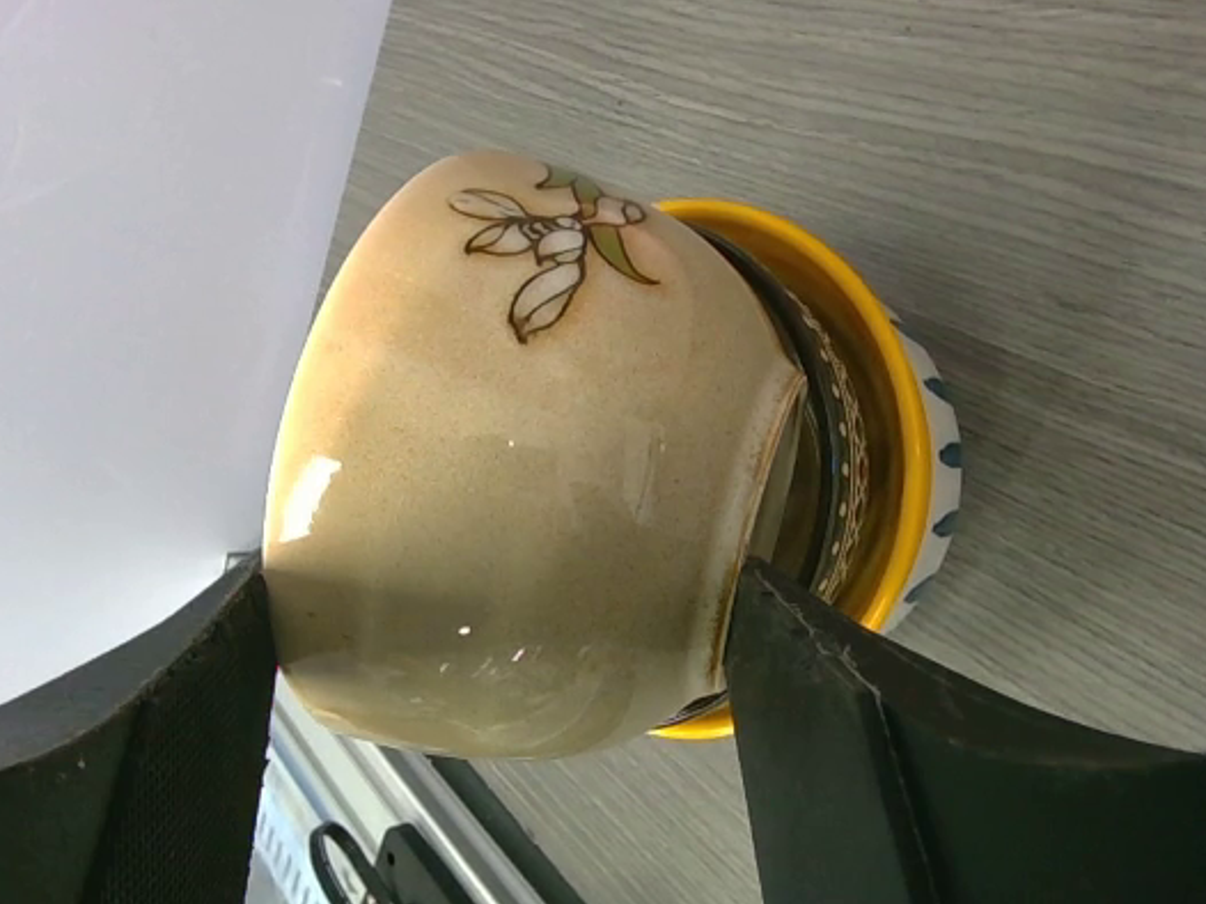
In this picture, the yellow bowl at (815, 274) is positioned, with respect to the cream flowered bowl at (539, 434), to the right.
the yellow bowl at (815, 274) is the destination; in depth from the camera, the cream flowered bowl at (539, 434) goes farther
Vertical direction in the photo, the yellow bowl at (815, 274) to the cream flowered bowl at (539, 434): down.
